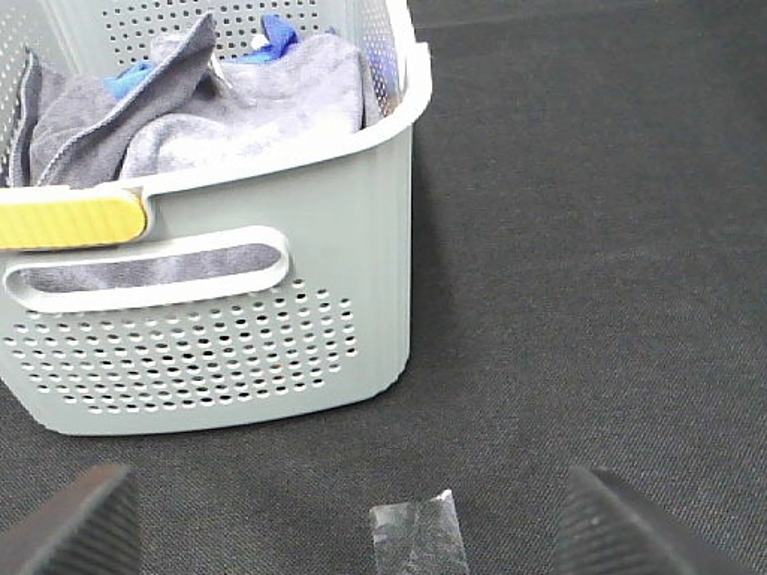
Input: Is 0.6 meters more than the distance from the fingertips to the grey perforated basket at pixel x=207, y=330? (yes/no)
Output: yes
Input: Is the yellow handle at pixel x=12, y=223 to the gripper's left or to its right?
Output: left
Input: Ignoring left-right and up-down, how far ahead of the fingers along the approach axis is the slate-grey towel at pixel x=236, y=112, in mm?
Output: 408 millimeters
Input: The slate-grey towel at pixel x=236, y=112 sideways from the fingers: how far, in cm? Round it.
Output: left 7 centimeters
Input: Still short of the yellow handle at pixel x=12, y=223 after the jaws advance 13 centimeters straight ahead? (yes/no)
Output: yes
